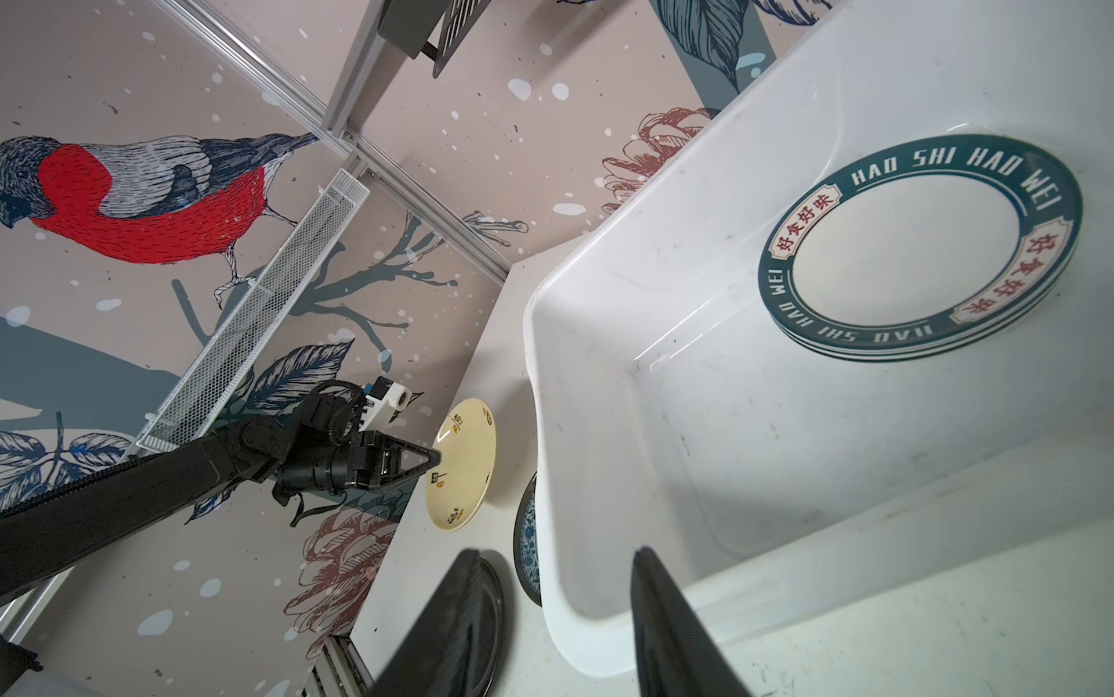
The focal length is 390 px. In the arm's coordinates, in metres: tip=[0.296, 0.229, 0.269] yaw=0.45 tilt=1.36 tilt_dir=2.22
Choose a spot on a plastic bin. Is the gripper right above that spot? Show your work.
Plastic bin: pixel (753, 471)
Spot straight below the gripper: (747, 646)
Offset right in the picture: about -0.007 m
Offset up in the picture: about 0.129 m
Picture right, in the arm's axes = (cos(yaw), sin(yaw)) = (cos(0.45), sin(0.45)) = (0.900, 0.435)
Picture up, in the arm's axes = (-sin(yaw), cos(yaw)) = (-0.435, 0.900)
Move = offset right * picture right + offset up * picture up = -0.007 * (0.900, 0.435) + 0.129 * (-0.435, 0.900) = (-0.062, 0.113) m
New position = tip + move = (0.296, 0.229) + (-0.062, 0.113) = (0.234, 0.342) m
Distance to move = sqrt((-0.062)^2 + 0.113^2) = 0.129 m
Lined up (within 0.02 m)? 0.129 >= 0.02, so no
